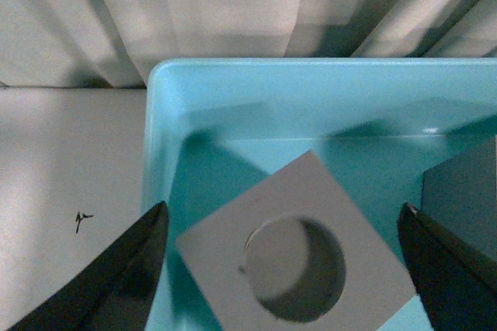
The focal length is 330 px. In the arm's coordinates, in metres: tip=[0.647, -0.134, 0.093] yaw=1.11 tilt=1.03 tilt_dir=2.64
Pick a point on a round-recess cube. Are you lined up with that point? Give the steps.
Round-recess cube: pixel (314, 190)
Going straight down, the gripper lands at: (248, 250)
Offset right in the picture ≈ 0.035 m
Offset up in the picture ≈ 0.032 m
Picture right, in the arm's axes = (cos(yaw), sin(yaw)) = (cos(1.11), sin(1.11)) = (0.445, 0.896)
Picture up, in the arm's axes = (-sin(yaw), cos(yaw)) = (-0.896, 0.445)
Move = offset right × picture right + offset up × picture up = 0.035 × (0.445, 0.896) + 0.032 × (-0.896, 0.445) = (-0.013, 0.046) m
Target = tip + move = (0.647, -0.134) + (-0.013, 0.046) = (0.634, -0.088) m
Distance to move = √((-0.013)² + 0.046²) = 0.048 m
Lined up (within 0.02 m)? 0.048 ≥ 0.02, so no
